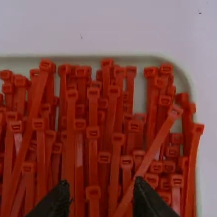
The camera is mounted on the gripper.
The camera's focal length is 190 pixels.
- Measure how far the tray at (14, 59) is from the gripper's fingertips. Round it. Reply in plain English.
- The straight-line distance between the gripper tips and the tray at (14, 59) is 13 centimeters.
